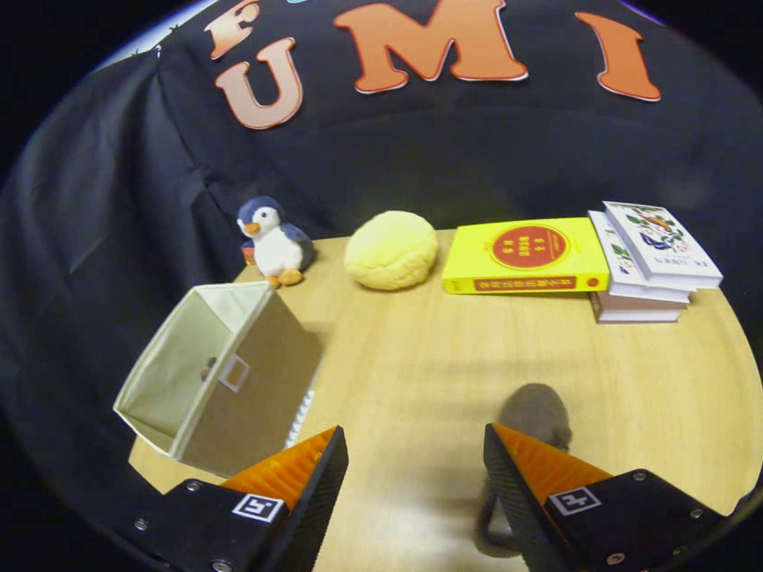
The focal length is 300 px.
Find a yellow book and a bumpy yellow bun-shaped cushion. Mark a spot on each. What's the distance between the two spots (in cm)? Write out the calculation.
Yellow book: pixel (516, 255), depth ≈ 46.6 cm
Bumpy yellow bun-shaped cushion: pixel (390, 254), depth ≈ 47.4 cm
Offset in the image plane ≈ 20.7 cm
Depth offset = 47.4 − 46.6 = 0.8 cm
Straight-line distance = √(offset in the image plane² + depth offset²) = √(20.7² + 0.8²) = 20.7 cm
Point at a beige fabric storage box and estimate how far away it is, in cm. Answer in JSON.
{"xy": [216, 422], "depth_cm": 24.9}
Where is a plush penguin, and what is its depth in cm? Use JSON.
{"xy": [285, 251], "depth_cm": 58.8}
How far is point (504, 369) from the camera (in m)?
0.382
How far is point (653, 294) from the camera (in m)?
0.349
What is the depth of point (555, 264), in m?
0.421
